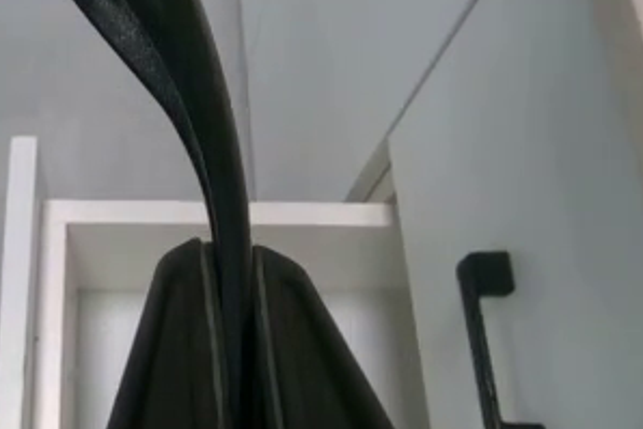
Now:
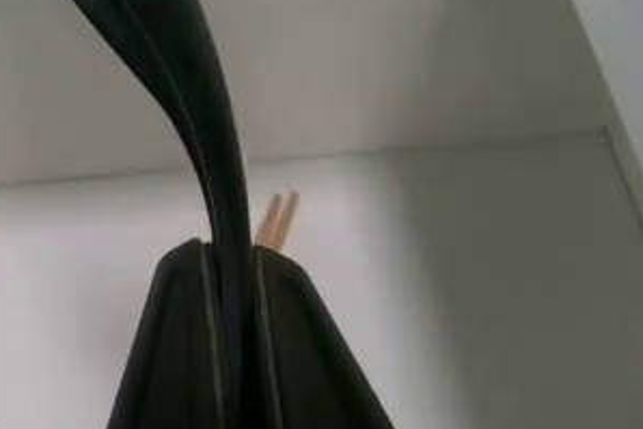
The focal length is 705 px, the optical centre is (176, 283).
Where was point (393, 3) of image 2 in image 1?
[365, 249]
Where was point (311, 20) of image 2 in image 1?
[326, 252]
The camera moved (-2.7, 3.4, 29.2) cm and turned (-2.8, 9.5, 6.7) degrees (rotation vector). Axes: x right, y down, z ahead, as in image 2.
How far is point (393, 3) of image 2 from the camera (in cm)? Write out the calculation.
In image 1: (365, 249)
Lens distortion: small
Corrected for the turn = (365, 249) rotated by (2.8, -9.5, -6.7) degrees = (238, 201)
Parallax in y = 201 − 3 = 198 px
Pixels from centre = 201 − 283 = -82 px
Depth = (focal length × move down − pixels from centre × move ahead) / parallax = (705 × 3.4 − (-82) × 29.2) / 198 = (2397 − (-2394.4)) / 198 = 4791.4 / 198 = 24.2 cm
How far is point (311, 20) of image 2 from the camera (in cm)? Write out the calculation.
In image 1: (326, 252)
Lens distortion: small
Corrected for the turn = (326, 252) rotated by (2.8, -9.5, -6.7) degrees = (201, 208)
Parallax in y = 208 − 20 = 188 px
Pixels from centre = 208 − 283 = -75 px
Depth = (focal length × move down − pixels from centre × move ahead) / parallax = (705 × 3.4 − (-75) × 29.2) / 188 = (2397 − (-2190)) / 188 = 4587 / 188 = 24.4 cm
